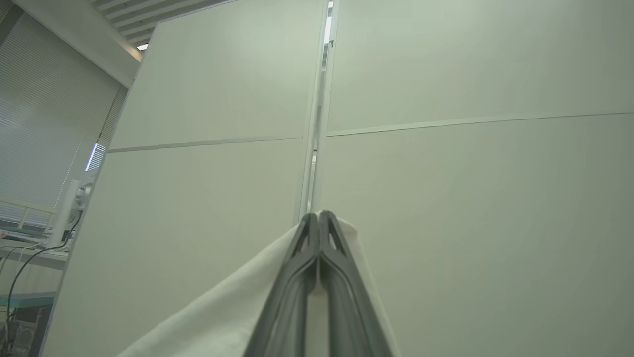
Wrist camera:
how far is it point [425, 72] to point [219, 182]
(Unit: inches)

23.8 inches.

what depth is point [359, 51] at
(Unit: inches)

27.4 inches.

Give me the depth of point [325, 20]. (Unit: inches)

30.4 inches.

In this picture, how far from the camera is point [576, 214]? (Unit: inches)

16.4 inches.

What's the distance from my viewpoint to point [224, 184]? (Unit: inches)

25.9 inches.

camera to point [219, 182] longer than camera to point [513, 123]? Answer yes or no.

Yes.

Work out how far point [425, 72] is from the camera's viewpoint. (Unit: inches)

24.0 inches.

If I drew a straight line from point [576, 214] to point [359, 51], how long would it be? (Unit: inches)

24.1 inches.

